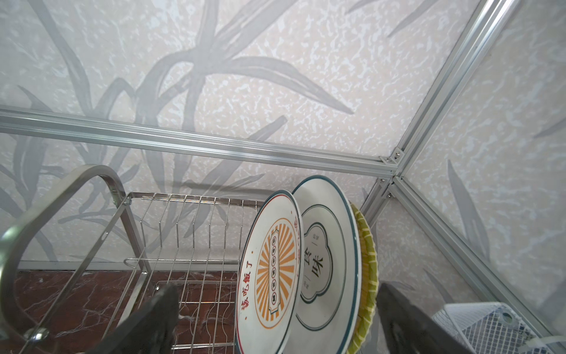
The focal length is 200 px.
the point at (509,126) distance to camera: 28.3 cm.
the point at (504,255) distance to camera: 27.9 cm.
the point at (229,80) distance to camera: 33.9 cm.
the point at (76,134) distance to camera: 32.8 cm.
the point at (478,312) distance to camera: 25.1 cm.
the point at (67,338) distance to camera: 41.6 cm.
